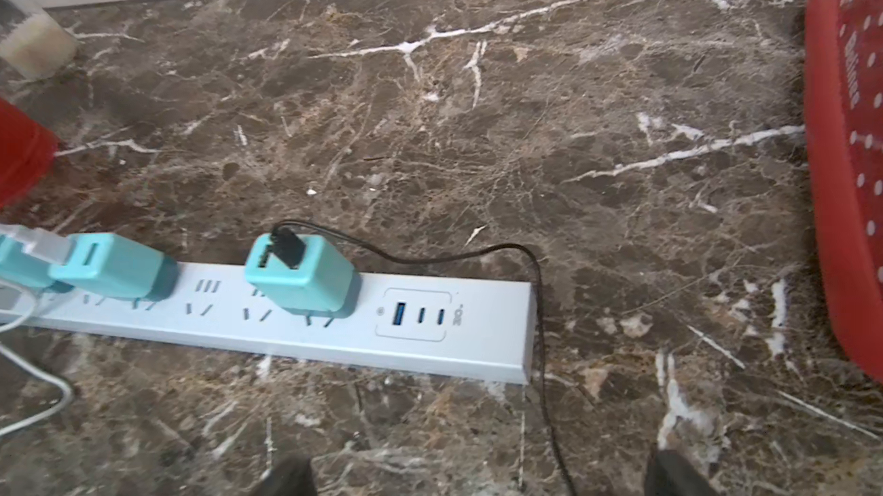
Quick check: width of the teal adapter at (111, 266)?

3.6cm

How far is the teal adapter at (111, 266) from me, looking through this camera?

25.8cm

